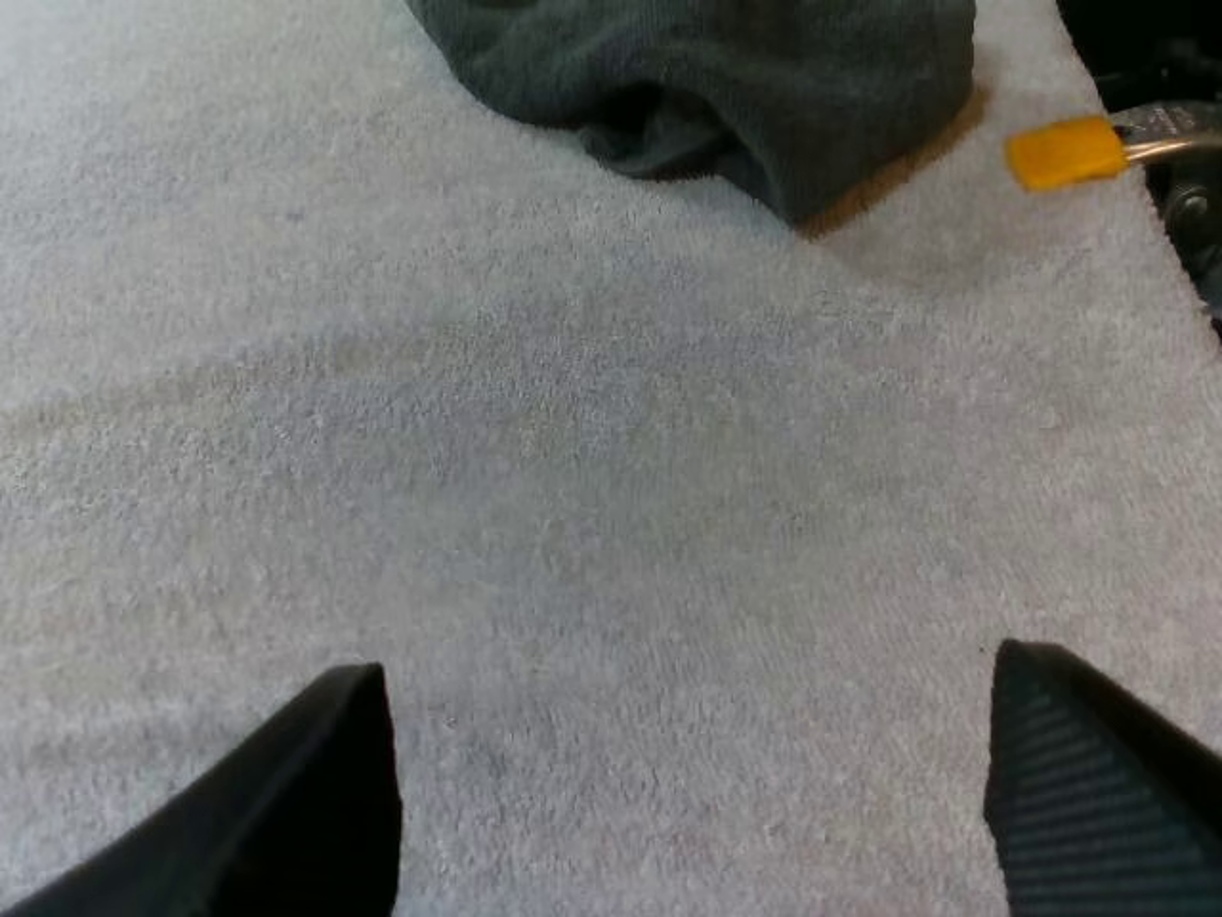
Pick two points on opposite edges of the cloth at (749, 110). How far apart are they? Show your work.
Actual size ≈ 17.6 cm
Edge pixels: (501, 110), (955, 110)
Apparent size = 955 - 501 = 454 px
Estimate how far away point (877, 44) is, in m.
0.393
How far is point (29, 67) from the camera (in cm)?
55.5
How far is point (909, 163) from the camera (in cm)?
40.7
